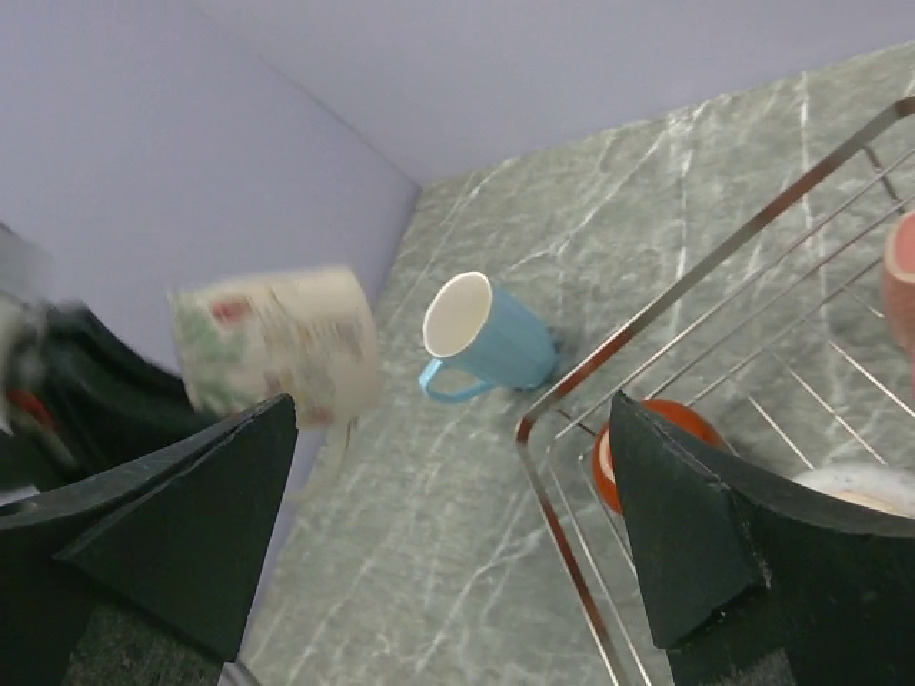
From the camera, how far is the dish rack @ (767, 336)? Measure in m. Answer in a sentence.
It's 0.407 meters away.
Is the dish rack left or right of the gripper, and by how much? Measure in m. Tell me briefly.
Should be 0.222 meters to the right.
